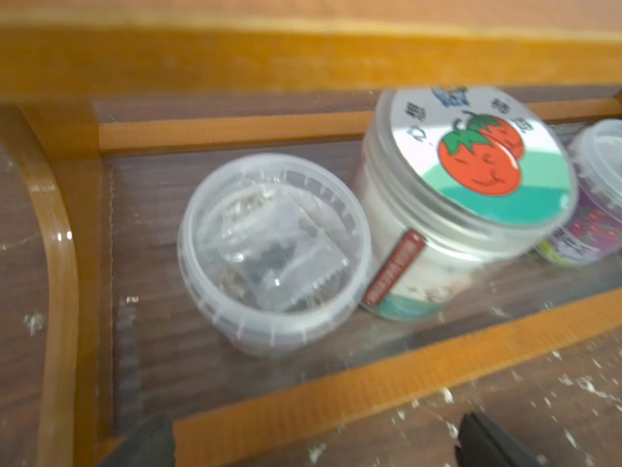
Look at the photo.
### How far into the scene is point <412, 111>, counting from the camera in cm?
approximately 12.9 centimetres

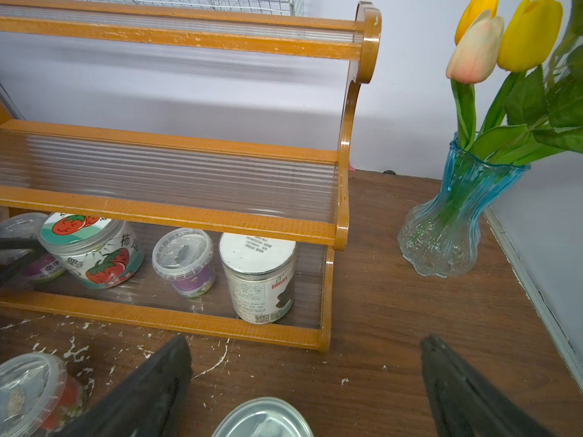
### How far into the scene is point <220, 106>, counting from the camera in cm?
approximately 54.7 centimetres

